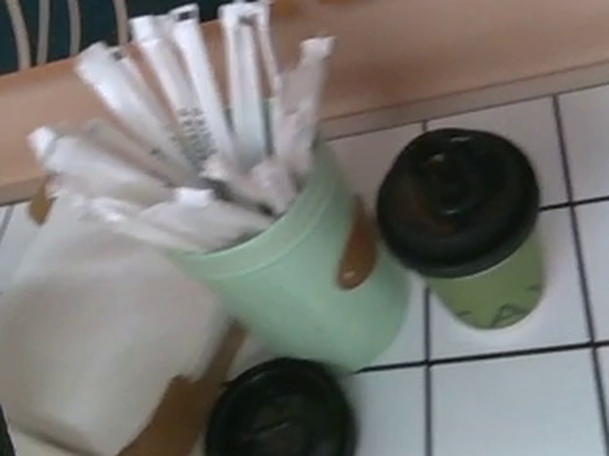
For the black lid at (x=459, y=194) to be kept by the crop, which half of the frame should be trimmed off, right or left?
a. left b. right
a
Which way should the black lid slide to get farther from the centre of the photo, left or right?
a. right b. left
a
